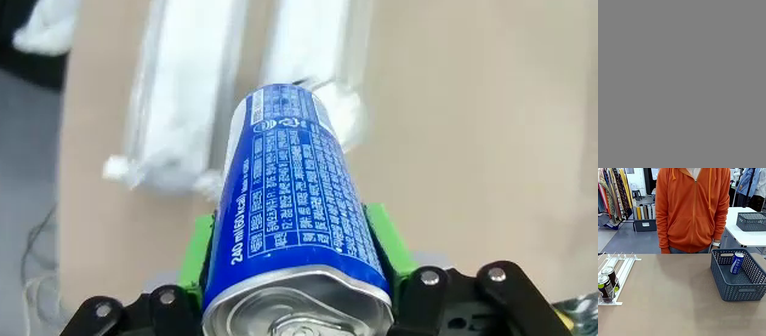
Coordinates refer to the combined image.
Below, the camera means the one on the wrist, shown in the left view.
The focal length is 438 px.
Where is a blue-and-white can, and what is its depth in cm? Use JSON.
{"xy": [296, 213], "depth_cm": 11.5}
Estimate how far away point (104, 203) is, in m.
0.424
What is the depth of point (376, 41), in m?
0.461
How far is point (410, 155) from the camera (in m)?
0.469
